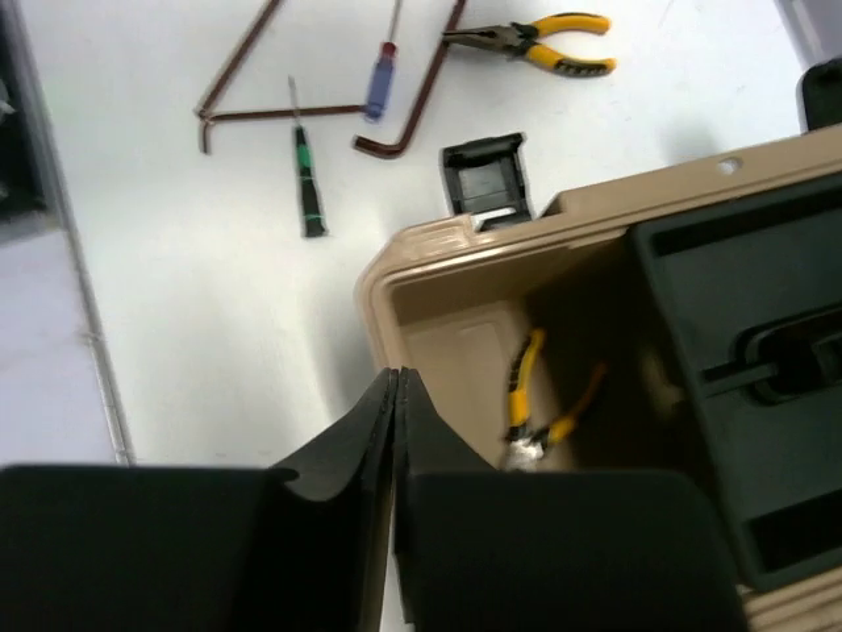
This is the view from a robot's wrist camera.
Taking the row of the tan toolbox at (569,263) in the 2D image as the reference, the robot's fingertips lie below it.
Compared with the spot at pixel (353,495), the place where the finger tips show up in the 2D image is higher.
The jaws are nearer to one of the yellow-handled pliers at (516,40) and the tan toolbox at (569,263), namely the tan toolbox.
